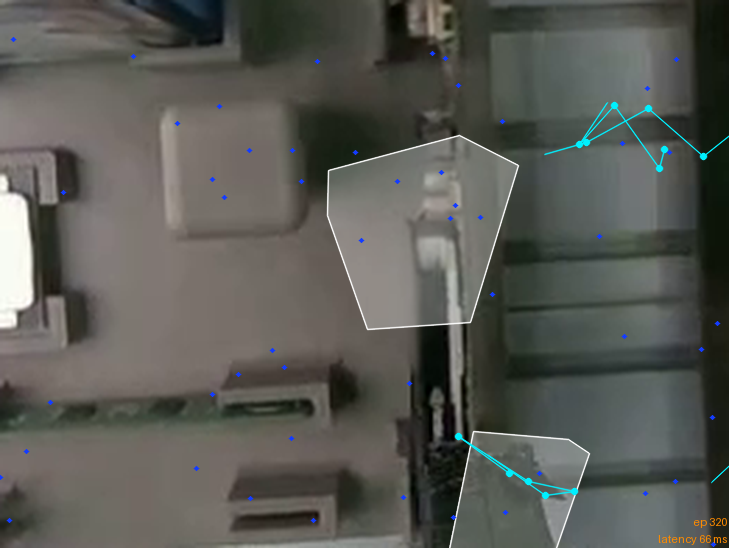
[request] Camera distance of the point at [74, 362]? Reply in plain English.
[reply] The depth is 382 millimeters.
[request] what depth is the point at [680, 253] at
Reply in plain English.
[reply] About 377 millimeters from the camera.
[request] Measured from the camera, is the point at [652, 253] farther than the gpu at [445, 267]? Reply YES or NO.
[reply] YES
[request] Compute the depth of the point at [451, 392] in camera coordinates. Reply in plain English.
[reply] About 303 millimeters.
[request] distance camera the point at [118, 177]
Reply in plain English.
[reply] 373 millimeters or so.
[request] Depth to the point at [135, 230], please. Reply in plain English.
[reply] Depth: 375 millimeters.
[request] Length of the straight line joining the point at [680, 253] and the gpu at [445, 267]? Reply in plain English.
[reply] That's roughly 117 millimeters.
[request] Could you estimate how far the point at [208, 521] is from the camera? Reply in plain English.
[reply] 381 millimeters, roughly.
